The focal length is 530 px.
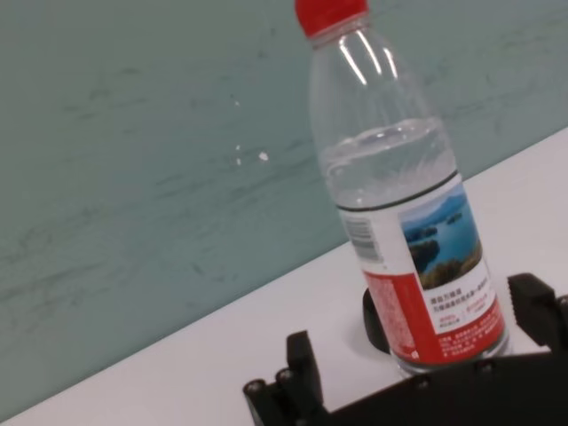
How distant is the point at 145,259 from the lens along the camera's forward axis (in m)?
0.50

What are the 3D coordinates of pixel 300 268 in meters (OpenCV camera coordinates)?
(0.011, 0.048, 0.563)

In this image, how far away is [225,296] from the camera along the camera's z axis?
0.54 meters

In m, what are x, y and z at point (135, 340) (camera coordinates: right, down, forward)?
(-0.147, 0.112, 0.510)

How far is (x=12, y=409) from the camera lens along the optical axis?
1.559ft

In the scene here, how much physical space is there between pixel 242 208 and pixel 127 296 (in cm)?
13.8

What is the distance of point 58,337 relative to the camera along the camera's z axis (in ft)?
1.58

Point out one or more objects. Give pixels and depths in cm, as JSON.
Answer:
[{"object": "bottle", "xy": [408, 204], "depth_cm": 24.2}]

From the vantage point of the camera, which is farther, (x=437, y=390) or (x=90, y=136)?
(x=90, y=136)

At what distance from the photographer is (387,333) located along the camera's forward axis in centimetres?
28.9

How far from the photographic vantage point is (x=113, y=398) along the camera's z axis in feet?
1.45

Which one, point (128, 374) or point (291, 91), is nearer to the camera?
point (128, 374)

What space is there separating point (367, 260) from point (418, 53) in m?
0.40

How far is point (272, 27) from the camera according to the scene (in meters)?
0.52

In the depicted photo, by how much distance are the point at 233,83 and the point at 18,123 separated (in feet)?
0.63

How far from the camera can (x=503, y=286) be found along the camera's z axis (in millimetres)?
389

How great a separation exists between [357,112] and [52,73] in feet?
1.05

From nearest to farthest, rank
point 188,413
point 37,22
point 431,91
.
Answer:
1. point 188,413
2. point 37,22
3. point 431,91
